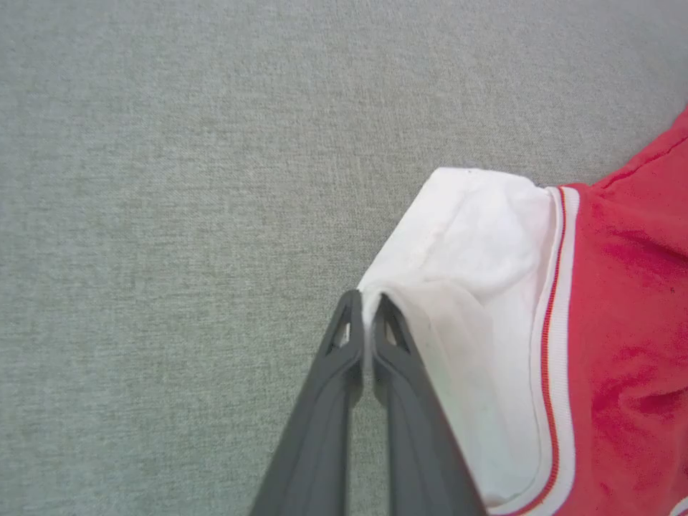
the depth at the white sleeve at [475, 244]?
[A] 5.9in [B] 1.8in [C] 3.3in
[A] 5.9in
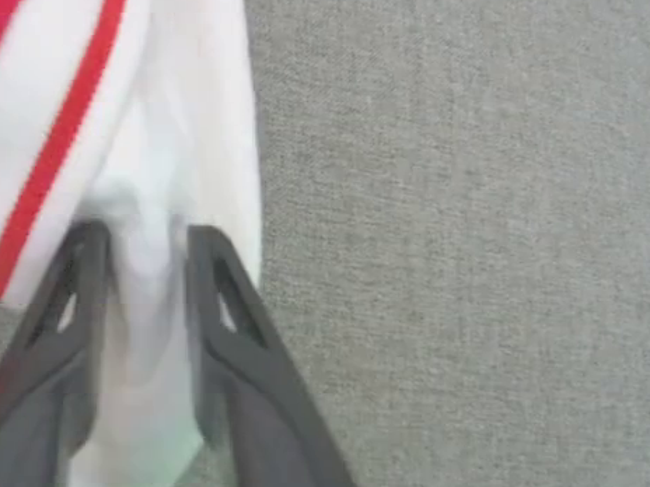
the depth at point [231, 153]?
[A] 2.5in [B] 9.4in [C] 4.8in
[C] 4.8in
